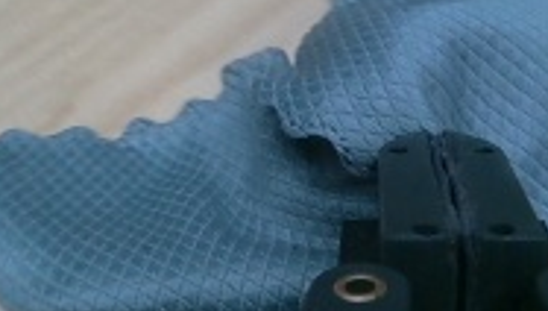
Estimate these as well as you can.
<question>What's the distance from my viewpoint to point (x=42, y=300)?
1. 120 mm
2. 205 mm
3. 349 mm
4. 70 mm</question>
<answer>1. 120 mm</answer>
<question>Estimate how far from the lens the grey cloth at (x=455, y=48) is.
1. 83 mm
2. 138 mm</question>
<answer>2. 138 mm</answer>
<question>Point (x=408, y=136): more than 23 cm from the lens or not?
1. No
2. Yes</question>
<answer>1. No</answer>
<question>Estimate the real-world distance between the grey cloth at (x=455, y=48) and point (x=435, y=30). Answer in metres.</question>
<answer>0.006 m</answer>
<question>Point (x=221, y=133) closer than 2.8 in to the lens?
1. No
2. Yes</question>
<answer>1. No</answer>
